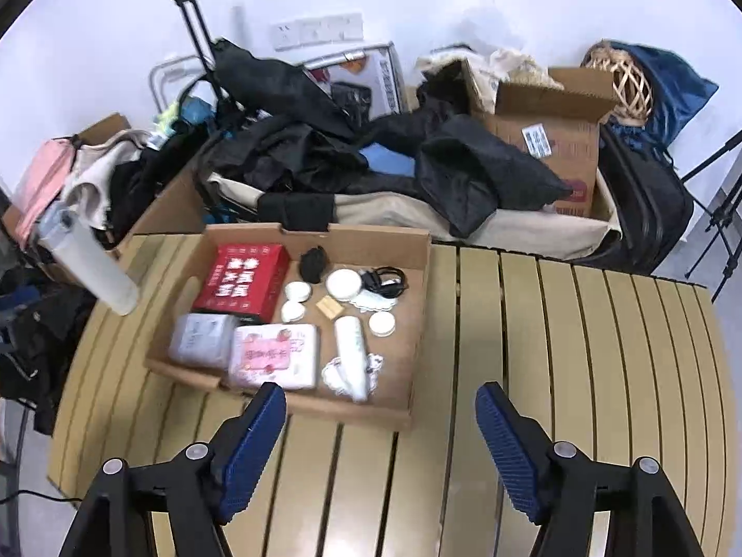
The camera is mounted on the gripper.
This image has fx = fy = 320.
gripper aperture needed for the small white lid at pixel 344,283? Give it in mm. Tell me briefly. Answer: About 43 mm, judging by the image.
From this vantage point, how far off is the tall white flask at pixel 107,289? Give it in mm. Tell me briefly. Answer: 362 mm or so.
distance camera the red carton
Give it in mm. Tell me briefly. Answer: 381 mm.
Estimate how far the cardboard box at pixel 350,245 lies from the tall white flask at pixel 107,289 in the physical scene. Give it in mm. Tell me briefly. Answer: Approximately 394 mm.
